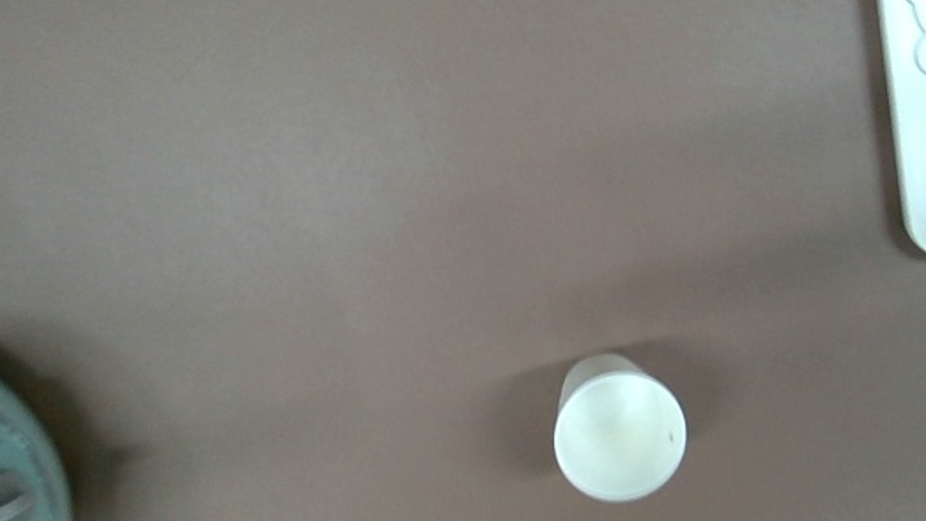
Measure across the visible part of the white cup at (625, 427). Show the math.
Actual size ~ 7.7 cm
Edge pixels: (556, 427), (686, 427)
Size in the image = 686 - 556 = 130 px
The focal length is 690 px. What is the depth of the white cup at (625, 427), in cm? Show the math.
Depth = focal length * actual size / size in the image = 690 * 7.7 / 130 = 40.9 cm
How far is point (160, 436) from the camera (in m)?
0.479
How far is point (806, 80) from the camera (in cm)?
43.6
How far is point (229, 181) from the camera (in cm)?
44.3
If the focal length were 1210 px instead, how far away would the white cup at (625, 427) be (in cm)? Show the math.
Depth = focal length * actual size / size in the image = 1210 * 7.7 / 130 = 71.7 cm
